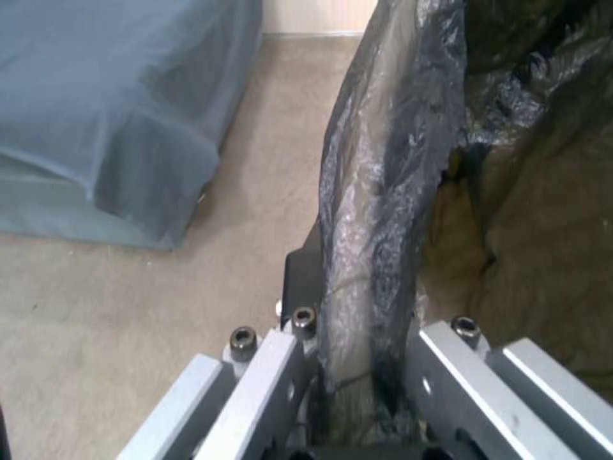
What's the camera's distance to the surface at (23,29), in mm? Its depth is about 521 mm.
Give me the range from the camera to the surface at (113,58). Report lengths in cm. 45.7 cm, roughly.
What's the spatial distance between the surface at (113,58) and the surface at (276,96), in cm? Estimated: 55.1 cm.
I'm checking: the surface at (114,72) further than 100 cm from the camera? no
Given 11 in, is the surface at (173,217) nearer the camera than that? no
